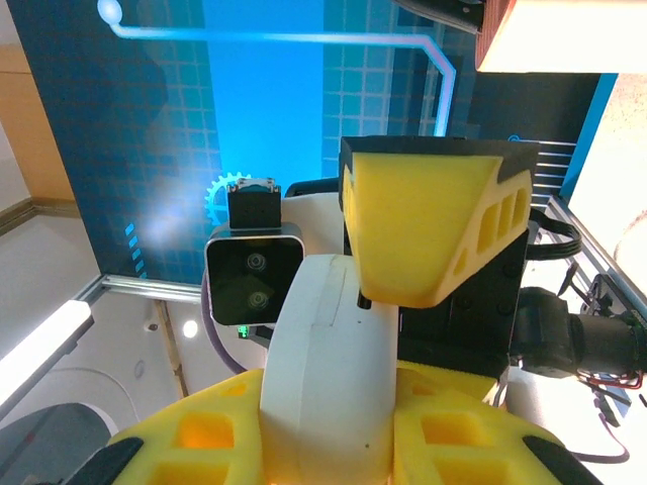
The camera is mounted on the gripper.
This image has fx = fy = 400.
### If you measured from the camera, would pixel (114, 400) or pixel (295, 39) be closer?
pixel (295, 39)

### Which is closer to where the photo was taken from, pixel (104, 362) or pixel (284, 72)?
pixel (284, 72)

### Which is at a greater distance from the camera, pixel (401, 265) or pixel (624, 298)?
pixel (624, 298)

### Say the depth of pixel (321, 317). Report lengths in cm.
8.1 cm

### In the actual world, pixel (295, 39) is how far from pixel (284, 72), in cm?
5.1 cm

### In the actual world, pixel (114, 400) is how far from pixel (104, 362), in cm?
33.8 cm

